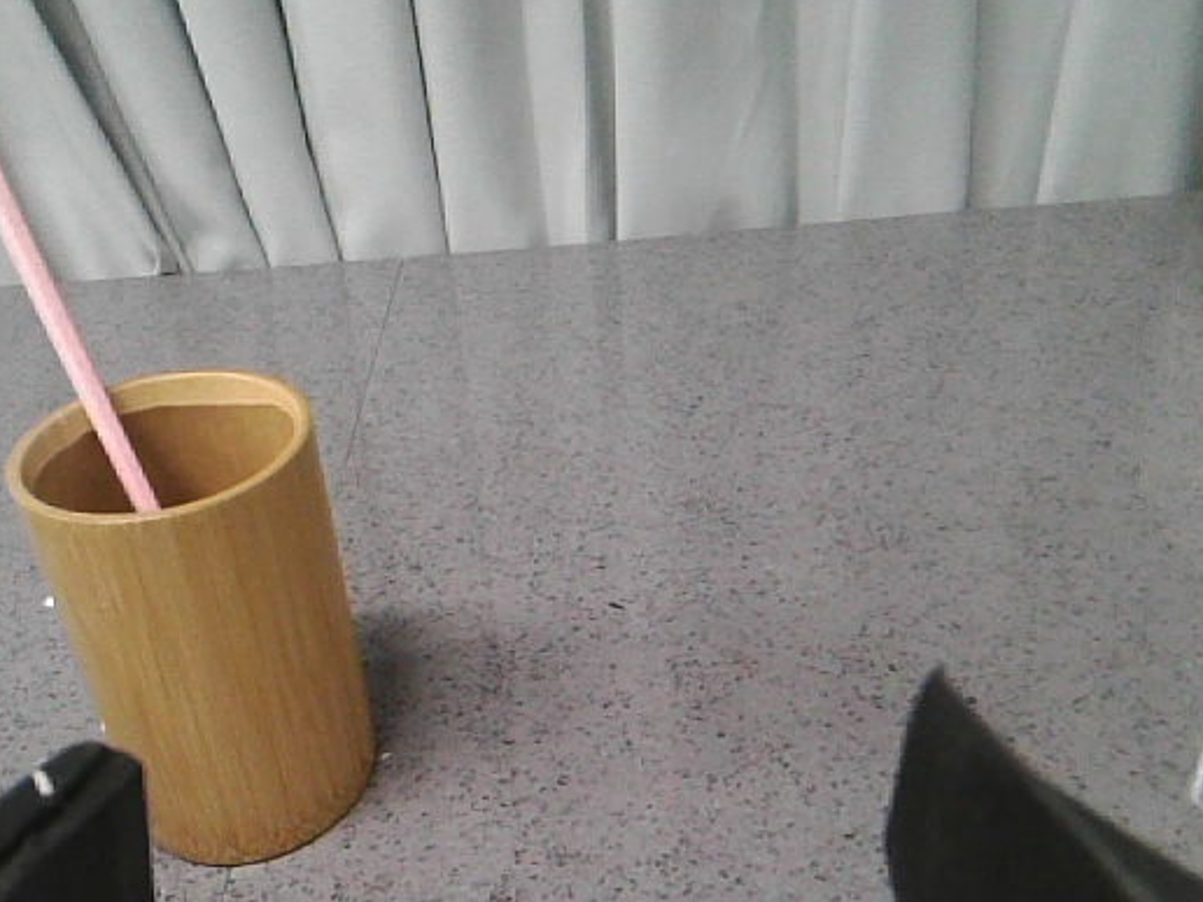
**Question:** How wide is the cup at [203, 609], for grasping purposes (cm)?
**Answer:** I'd estimate 7.6 cm.

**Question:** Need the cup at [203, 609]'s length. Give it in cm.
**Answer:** About 15.1 cm.

